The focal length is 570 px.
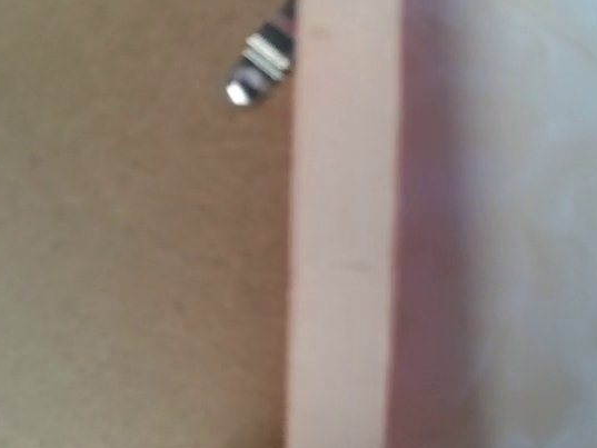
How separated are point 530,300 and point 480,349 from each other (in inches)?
0.48

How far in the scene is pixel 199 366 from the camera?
10.2 cm

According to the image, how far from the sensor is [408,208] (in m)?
0.095

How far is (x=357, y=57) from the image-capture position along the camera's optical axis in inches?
3.24

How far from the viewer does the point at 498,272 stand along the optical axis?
0.306 ft

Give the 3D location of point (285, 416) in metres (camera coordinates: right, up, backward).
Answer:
(-0.002, -0.035, -0.099)

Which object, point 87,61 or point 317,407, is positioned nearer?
point 317,407

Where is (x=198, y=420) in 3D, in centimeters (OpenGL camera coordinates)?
(-1.9, -3.7, -10.2)

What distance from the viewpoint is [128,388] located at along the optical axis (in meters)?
0.106

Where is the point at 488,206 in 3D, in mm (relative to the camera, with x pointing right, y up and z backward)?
(32, 3, -93)

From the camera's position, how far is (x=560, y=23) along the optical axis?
0.308 feet

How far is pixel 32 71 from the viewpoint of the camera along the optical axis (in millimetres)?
108

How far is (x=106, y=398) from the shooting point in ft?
0.351

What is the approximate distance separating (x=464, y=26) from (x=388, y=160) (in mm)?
32

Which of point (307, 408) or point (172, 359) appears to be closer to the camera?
point (307, 408)

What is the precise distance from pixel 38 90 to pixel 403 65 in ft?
0.242

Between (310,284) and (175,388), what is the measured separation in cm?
4.0

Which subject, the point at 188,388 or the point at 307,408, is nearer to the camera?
the point at 307,408

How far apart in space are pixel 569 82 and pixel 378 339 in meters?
0.056

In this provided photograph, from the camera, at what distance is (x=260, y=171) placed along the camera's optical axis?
0.100 metres

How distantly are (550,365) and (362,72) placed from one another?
2.35 inches
